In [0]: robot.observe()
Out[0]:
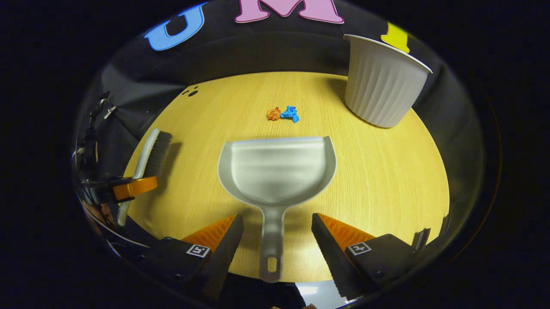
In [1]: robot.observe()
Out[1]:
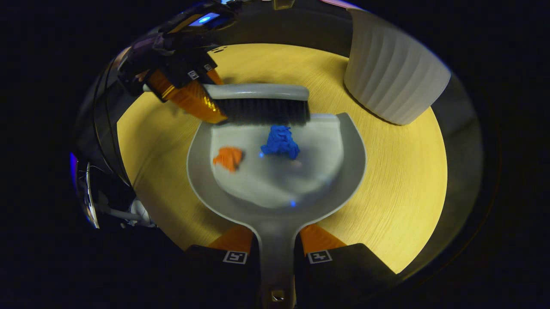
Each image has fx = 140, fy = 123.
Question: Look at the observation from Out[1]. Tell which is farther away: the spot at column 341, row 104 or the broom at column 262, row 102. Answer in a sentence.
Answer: It's the spot at column 341, row 104.

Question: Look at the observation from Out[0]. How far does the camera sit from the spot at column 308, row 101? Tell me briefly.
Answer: About 339 mm.

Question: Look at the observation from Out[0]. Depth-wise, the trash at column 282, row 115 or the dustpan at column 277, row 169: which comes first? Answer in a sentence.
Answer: Pretty sure it's the dustpan.

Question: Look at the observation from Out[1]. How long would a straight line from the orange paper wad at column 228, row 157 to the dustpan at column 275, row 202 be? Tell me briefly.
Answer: approx 83 mm

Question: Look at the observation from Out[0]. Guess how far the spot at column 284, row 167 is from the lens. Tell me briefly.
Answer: 237 mm or so.

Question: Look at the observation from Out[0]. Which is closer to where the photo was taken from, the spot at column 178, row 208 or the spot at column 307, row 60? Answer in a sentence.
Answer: I'd say the spot at column 178, row 208.

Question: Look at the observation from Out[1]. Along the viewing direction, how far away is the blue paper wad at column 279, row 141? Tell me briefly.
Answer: About 162 mm from the camera.

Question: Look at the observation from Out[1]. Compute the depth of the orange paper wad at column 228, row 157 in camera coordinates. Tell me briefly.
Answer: 165 mm from the camera.

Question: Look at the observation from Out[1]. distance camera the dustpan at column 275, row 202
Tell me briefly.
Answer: About 146 mm.

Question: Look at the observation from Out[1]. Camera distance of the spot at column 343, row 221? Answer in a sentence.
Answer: That's 130 mm.

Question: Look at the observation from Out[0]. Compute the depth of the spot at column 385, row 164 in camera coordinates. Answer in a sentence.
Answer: I'd say 215 mm.

